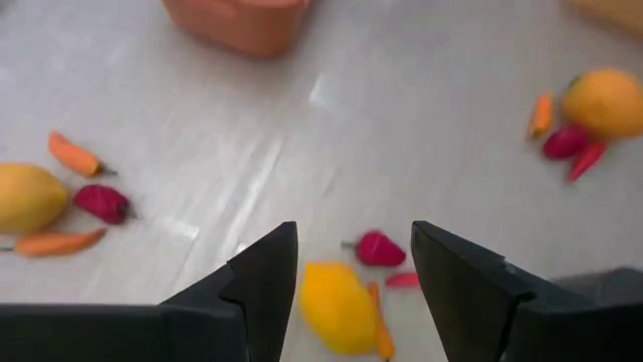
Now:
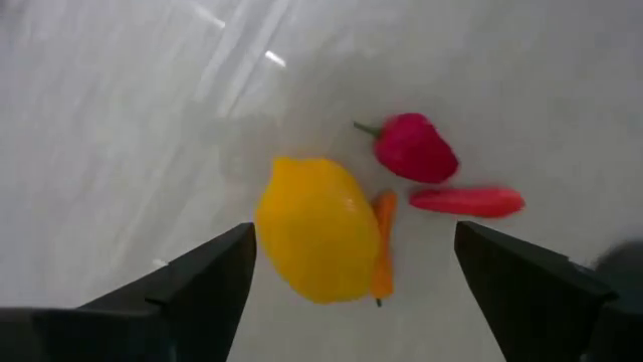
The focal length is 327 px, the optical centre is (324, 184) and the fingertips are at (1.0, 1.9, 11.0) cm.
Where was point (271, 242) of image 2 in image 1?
[311, 315]
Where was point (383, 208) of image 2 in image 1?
[373, 294]
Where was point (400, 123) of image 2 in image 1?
[368, 236]
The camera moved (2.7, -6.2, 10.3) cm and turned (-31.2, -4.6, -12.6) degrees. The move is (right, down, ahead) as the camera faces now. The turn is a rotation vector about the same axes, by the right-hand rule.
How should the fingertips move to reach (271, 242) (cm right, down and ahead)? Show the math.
In image 1: (311, 315)
Lens distortion: small
Corrected for the turn = (311, 315) rotated by (31.2, 4.6, 12.6) degrees = (330, 129)
Parallax in y = 129 − 242 = -113 px
Pixels from centre = 129 − 184 = -55 px
Depth = (focal length × move down − pixels from centre × move ahead) / parallax = (327 × (-6.2) − (-55) × 10.3) / (-113) = (-2027.4 − (-566.5)) / (-113) = -1460.9 / (-113) = 12.9 cm
Right of the camera = (x − centre x) × depth / focal length = (271 − 324) × 12.9 / 327 = -2.1 cm
Down from the camera = (y − centre y) × depth / focal length = (242 − 184) × 12.9 / 327 = 2.3 cm
Offset = (right, down, depth) − fingertips = (-2.1, 2.3, 12.9) − (1.0, 1.9, 11.0) = (-3.1, 0.4, 1.9) cm
If I closed now, would that point be between the fingertips? no
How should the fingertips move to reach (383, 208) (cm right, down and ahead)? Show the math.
In image 1: (373, 294)
Lens distortion: small
Corrected for the turn = (373, 294) rotated by (31.2, 4.6, 12.6) degrees = (393, 123)
Parallax in y = 123 − 208 = -85 px
Pixels from centre = 123 − 184 = -61 px
Depth = (focal length × move down − pixels from centre × move ahead) / parallax = (327 × (-6.2) − (-61) × 10.3) / (-85) = (-2027.4 − (-628.3)) / (-85) = -1399.1 / (-85) = 16.5 cm
Right of the camera = (x − centre x) × depth / focal length = (383 − 324) × 16.5 / 327 = 3.0 cm
Down from the camera = (y − centre y) × depth / focal length = (208 − 184) × 16.5 / 327 = 1.2 cm
Offset = (right, down, depth) − fingertips = (3.0, 1.2, 16.5) − (1.0, 1.9, 11.0) = (2.0, -0.7, 5.5) cm
If I closed now, would that point be between the fingertips? no
